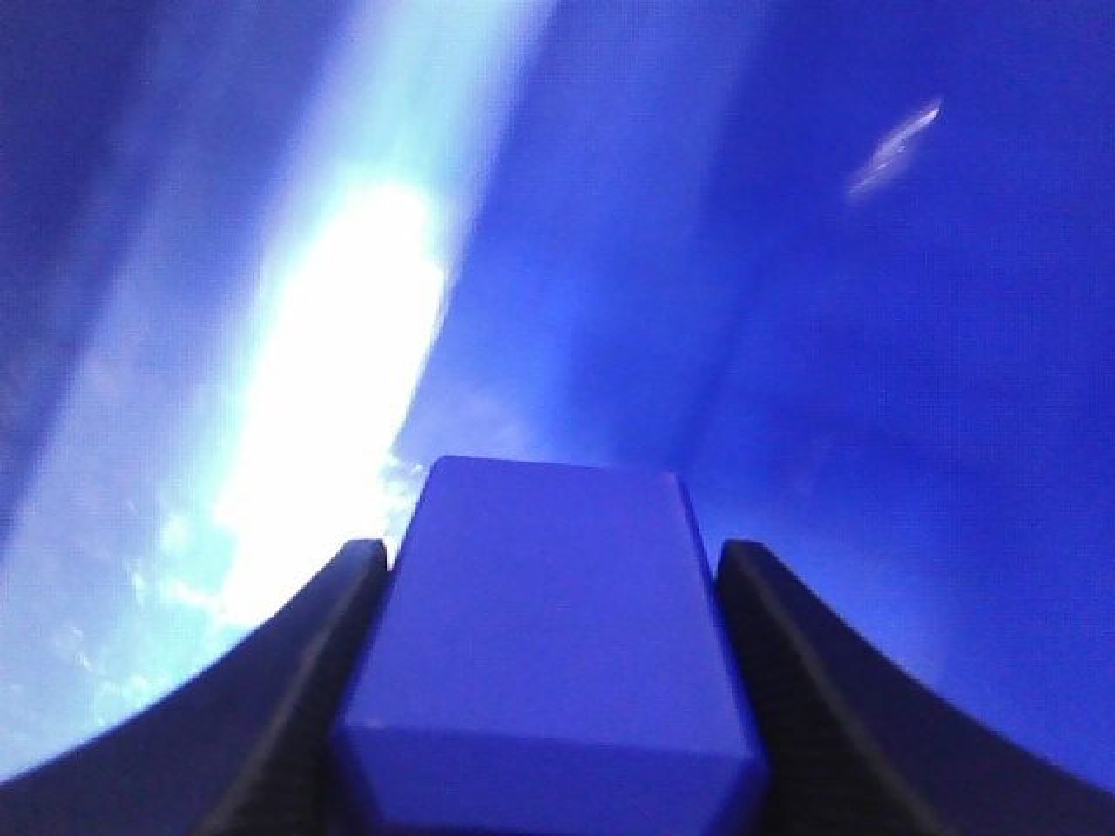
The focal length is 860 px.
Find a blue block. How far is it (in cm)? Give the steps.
Location: (547, 680)
Edge pixels: (369, 644), (726, 649)
Span in pixels = sqrt((726 - 369)^2 + (649 - 644)^2) = 357 px
Actual span ≈ 3.8 cm
Depth = focal length * actual span / span in pixels = 860 * 3.8 / 357 = 9.2 cm
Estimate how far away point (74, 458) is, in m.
0.283
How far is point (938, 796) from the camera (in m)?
0.064
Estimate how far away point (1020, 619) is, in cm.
27.2
